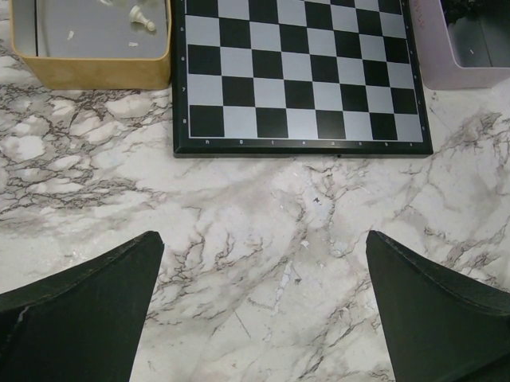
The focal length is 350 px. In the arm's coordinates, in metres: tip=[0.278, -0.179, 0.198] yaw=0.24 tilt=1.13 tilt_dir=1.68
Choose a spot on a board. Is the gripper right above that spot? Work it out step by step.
Board: pixel (296, 81)
Where the gripper would land: (219, 260)
Error right in the picture ≈ 0.070 m
Error up in the picture ≈ 0.182 m
Picture right, in the arm's axes = (cos(yaw), sin(yaw)) = (cos(0.24), sin(0.24)) = (0.971, 0.238)
Picture up, in the arm's axes = (-sin(yaw), cos(yaw)) = (-0.238, 0.971)
Move = error right · picture right + error up · picture up = 0.070 · (0.971, 0.238) + 0.182 · (-0.238, 0.971) = (0.025, 0.193) m
Goal = tip + move = (0.278, -0.179) + (0.025, 0.193) = (0.303, 0.014) m
Distance to move = √(0.025² + 0.193²) = 0.195 m
Lined up (within 0.02 m)? 0.195 ≥ 0.02, so no
